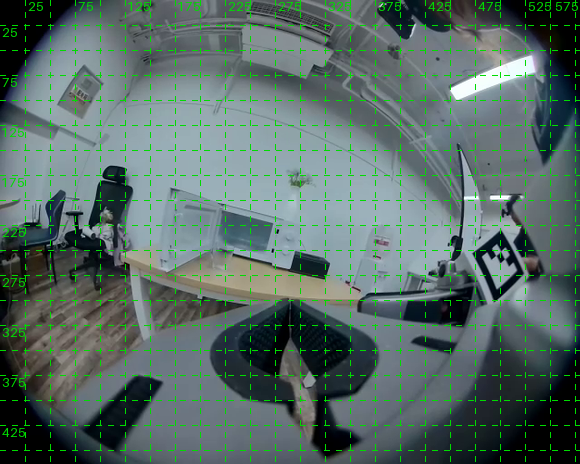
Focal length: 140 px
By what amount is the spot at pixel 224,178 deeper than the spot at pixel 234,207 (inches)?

24.0

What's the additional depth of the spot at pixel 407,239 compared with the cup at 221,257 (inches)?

63.5

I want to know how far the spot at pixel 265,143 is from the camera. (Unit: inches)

53.4

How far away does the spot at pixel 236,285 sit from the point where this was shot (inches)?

16.6

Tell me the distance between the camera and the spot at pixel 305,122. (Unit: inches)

57.3

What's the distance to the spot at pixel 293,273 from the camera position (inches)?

27.2

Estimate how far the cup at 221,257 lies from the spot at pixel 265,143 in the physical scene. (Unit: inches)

54.9

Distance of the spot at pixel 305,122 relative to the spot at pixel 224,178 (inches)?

48.2

